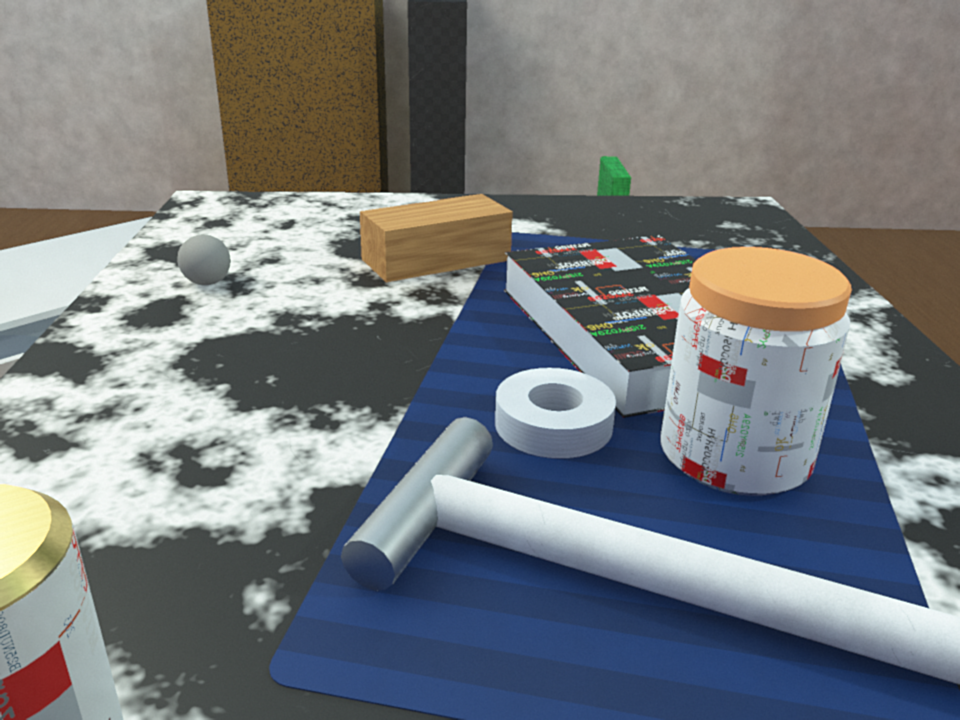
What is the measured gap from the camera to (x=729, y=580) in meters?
0.35

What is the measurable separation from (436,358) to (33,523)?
373 millimetres

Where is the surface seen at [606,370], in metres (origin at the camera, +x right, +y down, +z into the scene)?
(0.078, 0.006, 0.522)

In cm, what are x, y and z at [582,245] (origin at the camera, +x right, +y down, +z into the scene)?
(8.1, -9.1, 67.2)

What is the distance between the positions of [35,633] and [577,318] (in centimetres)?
40.3

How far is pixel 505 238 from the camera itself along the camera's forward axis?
2.351 feet

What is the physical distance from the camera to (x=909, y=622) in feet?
1.09

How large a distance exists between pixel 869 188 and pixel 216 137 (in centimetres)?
238.9

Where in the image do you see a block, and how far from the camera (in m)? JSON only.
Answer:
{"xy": [435, 236], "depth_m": 0.683}

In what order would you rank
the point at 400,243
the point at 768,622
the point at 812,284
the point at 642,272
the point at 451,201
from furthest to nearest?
the point at 451,201 > the point at 400,243 > the point at 642,272 > the point at 812,284 > the point at 768,622

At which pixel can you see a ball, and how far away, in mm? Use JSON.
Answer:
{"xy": [204, 259], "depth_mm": 645}

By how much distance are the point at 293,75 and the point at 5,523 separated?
2.56m

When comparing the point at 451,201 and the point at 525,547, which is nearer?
the point at 525,547

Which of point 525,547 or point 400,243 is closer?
point 525,547

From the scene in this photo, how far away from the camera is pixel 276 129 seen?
8.646 feet

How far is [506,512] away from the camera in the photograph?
388mm

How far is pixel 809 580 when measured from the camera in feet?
1.15

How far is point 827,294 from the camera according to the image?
1.307 feet

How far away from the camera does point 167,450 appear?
1.536 ft
